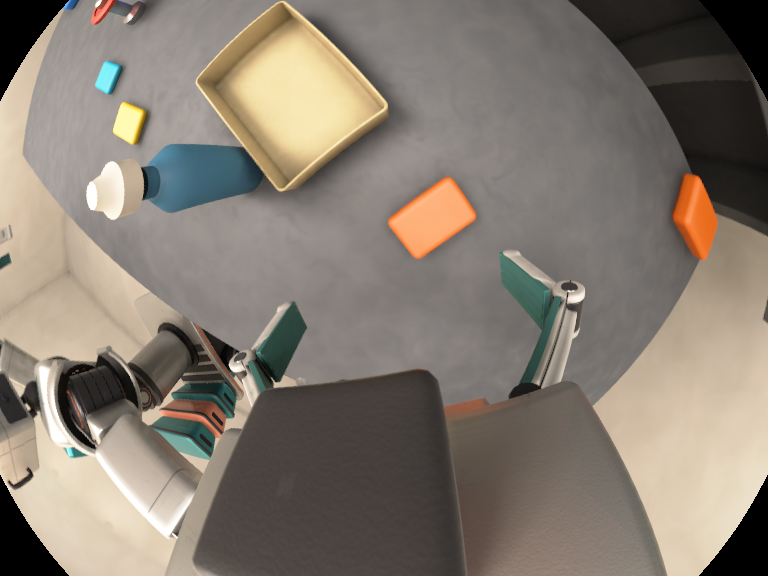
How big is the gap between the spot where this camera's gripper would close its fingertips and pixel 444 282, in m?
0.166

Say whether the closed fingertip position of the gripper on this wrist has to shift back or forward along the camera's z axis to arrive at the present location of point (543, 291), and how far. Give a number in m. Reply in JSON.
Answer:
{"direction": "back", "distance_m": 0.067}

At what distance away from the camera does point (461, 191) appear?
0.262 metres

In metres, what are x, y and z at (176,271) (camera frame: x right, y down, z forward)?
(-0.343, -0.027, 0.328)

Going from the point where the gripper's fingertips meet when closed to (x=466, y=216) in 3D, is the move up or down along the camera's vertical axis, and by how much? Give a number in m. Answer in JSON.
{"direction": "up", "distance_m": 0.082}

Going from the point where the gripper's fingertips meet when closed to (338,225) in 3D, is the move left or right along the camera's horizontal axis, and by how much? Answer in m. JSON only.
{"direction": "left", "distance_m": 0.063}

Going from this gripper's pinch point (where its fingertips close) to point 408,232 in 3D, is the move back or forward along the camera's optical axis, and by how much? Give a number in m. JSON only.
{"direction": "forward", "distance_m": 0.107}

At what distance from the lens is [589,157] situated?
0.236 meters

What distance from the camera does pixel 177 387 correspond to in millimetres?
1456

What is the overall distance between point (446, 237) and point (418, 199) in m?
0.053

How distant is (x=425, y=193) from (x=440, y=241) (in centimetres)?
5.7

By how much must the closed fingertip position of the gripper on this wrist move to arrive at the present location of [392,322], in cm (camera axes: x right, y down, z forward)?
(0.3, 4.4, 17.8)

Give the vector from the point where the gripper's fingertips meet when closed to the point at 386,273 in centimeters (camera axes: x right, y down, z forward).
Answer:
(-0.6, -2.1, 14.8)

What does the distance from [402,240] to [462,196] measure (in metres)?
0.084

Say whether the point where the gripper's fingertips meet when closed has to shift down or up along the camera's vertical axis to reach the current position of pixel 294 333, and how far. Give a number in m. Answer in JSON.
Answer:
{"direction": "down", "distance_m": 0.028}

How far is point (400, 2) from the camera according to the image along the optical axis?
0.168 metres

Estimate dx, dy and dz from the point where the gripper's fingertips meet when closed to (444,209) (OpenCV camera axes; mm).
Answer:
(57, -88, 94)

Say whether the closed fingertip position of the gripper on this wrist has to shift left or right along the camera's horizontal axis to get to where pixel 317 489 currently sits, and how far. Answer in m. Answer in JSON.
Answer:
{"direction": "left", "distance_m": 0.016}

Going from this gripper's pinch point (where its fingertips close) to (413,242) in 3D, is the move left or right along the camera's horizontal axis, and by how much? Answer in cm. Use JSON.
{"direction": "right", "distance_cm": 2.4}

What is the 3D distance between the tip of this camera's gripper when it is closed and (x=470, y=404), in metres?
0.120
